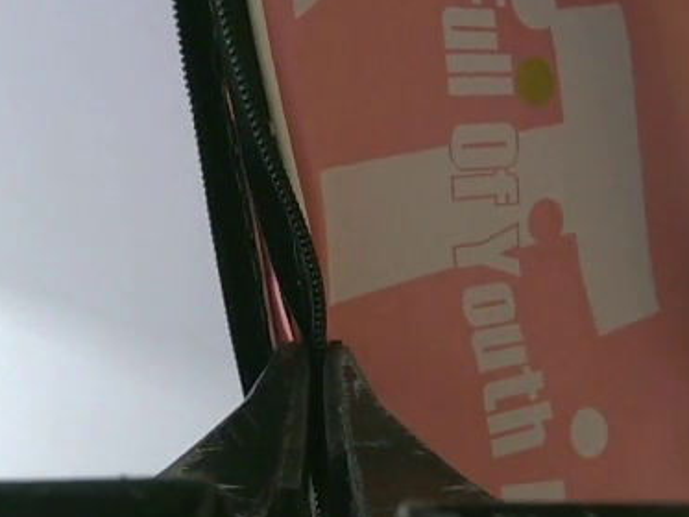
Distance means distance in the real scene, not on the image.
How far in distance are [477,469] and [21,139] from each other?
69.2 centimetres

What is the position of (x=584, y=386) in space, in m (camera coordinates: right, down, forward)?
(0.060, 0.032, 0.184)

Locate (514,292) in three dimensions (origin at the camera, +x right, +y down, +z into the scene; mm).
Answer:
(40, 8, 172)

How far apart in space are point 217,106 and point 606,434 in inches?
5.06

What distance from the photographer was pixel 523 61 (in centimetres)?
17.3

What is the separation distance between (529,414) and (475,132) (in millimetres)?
68

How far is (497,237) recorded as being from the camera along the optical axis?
16.9cm

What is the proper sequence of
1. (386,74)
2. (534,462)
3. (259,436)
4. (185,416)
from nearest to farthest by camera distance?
(259,436) < (386,74) < (534,462) < (185,416)

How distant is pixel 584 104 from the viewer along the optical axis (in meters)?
0.184

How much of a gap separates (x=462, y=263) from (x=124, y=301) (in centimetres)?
62.0

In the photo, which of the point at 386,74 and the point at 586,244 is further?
the point at 586,244

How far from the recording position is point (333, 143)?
0.149m

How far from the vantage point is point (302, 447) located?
0.299ft

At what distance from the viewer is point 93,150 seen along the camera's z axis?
73.0 centimetres

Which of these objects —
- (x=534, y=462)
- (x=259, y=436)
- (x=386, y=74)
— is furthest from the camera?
(x=534, y=462)

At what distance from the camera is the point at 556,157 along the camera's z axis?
17.9 cm

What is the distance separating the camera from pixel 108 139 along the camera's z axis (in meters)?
0.729

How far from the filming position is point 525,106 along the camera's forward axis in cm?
17.3

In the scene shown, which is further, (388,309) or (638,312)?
(638,312)

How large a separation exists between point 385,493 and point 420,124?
0.100m

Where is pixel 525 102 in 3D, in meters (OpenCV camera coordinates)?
(0.043, -0.037, 0.173)

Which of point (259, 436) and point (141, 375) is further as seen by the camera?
point (141, 375)

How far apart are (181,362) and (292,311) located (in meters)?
0.621
